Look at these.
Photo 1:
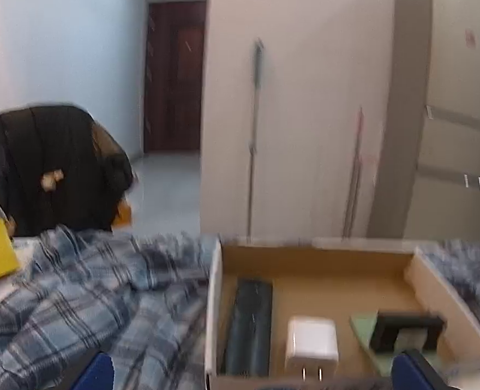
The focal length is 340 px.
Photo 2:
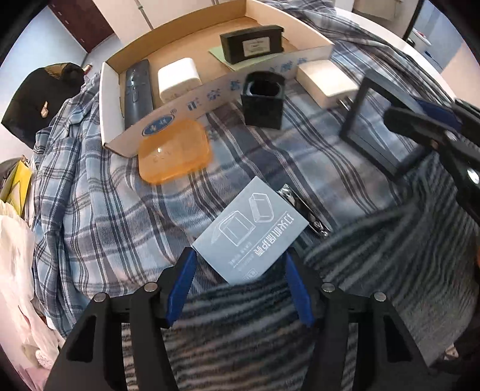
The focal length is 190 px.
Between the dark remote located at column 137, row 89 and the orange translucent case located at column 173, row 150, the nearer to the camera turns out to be the orange translucent case.
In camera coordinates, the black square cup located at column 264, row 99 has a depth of 0.121m.
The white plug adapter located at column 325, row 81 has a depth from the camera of 0.135m.
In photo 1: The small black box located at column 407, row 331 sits 0.240m from the camera.
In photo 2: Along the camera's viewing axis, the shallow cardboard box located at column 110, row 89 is 0.161m out.
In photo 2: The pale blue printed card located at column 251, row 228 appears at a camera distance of 0.113m.
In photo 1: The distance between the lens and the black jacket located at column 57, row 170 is 1.279m.
